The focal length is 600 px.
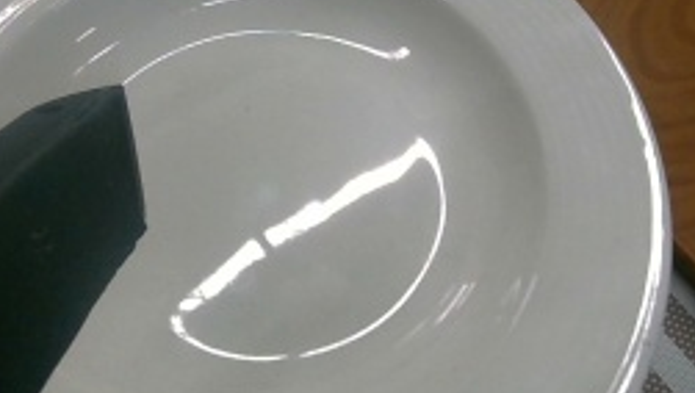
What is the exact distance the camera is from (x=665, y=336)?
0.565ft

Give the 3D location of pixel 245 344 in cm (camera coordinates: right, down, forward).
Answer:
(-2.6, 3.7, 15.8)

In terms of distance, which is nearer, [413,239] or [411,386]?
[411,386]

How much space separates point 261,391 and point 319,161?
6.6 centimetres

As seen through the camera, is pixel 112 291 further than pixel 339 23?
No

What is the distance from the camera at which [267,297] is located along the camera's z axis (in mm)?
164

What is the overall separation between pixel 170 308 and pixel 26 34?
87 mm

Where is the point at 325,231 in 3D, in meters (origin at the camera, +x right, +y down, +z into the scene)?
(-0.006, 0.010, 0.172)

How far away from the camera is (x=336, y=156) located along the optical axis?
18.3 cm

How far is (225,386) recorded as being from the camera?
0.15 meters

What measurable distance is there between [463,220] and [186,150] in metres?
0.08

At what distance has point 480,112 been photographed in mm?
182

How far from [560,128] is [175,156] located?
112 mm

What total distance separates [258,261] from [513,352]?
0.07 m

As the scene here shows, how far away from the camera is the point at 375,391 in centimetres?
15.0

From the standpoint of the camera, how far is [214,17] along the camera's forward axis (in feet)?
0.64

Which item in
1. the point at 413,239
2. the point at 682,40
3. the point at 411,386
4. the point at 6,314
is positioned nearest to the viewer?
the point at 6,314

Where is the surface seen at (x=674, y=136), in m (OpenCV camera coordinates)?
(0.113, -0.020, 0.198)

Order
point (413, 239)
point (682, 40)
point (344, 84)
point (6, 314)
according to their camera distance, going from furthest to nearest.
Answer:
point (682, 40), point (344, 84), point (413, 239), point (6, 314)

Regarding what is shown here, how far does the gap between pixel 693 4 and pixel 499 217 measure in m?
0.14

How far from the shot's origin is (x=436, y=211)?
17.6 cm

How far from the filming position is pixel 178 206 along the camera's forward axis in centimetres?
17.3

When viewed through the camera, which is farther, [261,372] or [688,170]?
[688,170]
